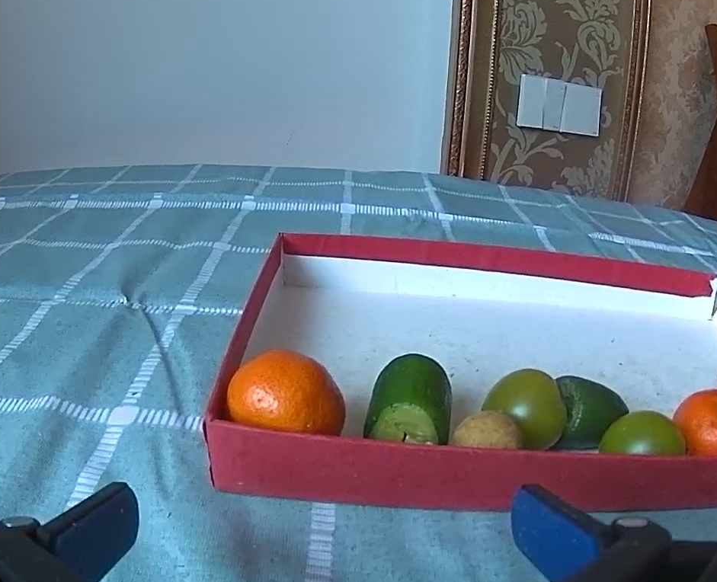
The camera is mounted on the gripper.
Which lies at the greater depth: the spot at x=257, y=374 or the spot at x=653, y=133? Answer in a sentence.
Given the spot at x=257, y=374 and the spot at x=653, y=133, the farther one from the lens is the spot at x=653, y=133.
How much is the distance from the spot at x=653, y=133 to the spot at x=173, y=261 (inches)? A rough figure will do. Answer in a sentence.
The distance separating the spot at x=653, y=133 and the spot at x=173, y=261 is roughly 41 inches.
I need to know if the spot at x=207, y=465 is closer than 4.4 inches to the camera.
no
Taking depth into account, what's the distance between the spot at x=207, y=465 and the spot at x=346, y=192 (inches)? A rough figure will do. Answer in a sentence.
Measured in 3D, the distance from the spot at x=207, y=465 to the spot at x=346, y=192 is 16 inches.
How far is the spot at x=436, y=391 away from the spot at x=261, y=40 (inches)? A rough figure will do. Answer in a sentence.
The spot at x=436, y=391 and the spot at x=261, y=40 are 29 inches apart.
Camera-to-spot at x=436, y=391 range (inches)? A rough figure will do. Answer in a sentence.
From the viewpoint of this photo, the spot at x=436, y=391 is 8 inches away.
